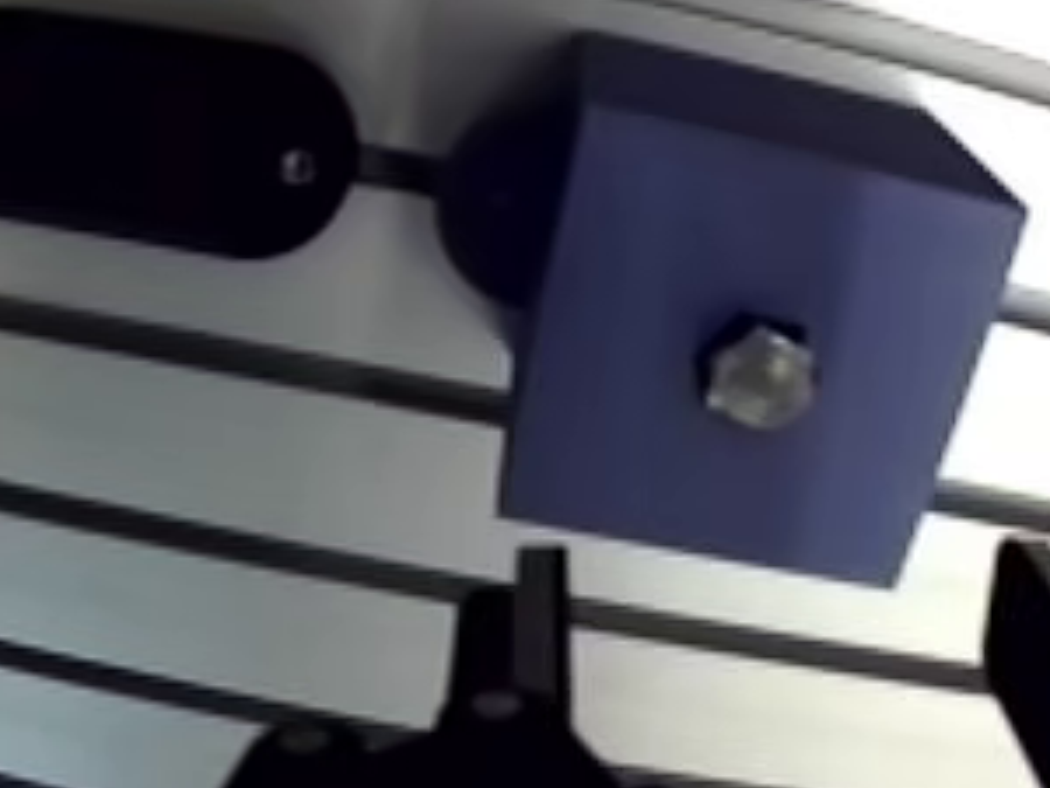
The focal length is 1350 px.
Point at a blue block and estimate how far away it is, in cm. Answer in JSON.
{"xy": [824, 218], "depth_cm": 20.8}
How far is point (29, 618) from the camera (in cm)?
33.4
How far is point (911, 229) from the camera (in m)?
0.208
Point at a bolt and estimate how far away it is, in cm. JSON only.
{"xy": [754, 376], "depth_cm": 21.7}
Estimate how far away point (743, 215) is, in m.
0.209
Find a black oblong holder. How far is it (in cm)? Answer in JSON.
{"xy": [124, 124], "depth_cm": 25.9}
